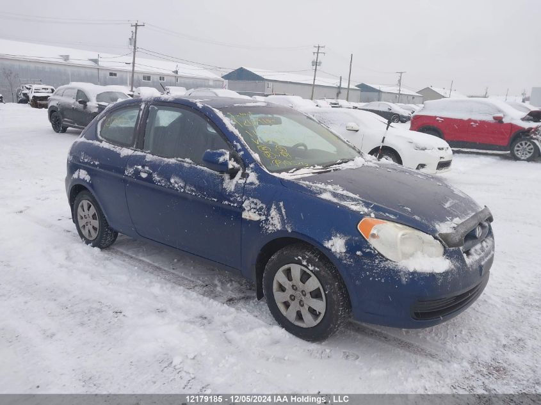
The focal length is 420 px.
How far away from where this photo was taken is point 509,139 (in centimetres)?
1143

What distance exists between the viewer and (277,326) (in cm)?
306

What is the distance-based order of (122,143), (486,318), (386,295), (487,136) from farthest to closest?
(487,136)
(122,143)
(486,318)
(386,295)

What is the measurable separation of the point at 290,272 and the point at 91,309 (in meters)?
1.61

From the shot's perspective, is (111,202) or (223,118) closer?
(223,118)

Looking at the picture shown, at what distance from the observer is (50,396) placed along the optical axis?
7.69 ft

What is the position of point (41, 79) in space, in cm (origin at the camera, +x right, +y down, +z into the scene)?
(-2396, -1296, 4381)

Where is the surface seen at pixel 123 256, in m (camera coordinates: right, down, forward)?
(-1.52, 0.56, 4.31)

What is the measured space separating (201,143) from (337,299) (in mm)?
1696

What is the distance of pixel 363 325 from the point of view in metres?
3.21

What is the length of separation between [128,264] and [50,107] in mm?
11805

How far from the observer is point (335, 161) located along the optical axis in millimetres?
3680

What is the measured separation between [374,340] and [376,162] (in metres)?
1.63

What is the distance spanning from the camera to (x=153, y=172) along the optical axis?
3656 mm

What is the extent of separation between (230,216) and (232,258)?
0.33 metres

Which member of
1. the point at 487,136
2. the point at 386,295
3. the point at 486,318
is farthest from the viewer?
the point at 487,136

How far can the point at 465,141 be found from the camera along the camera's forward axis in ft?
38.9

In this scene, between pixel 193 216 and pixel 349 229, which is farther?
pixel 193 216

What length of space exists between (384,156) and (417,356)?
573 centimetres

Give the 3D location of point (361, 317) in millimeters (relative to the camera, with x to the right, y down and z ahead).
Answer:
(585, 741, 2688)

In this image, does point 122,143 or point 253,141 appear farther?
point 122,143

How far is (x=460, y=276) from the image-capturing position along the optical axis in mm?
2635

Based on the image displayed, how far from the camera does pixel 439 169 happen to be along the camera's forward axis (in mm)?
8133
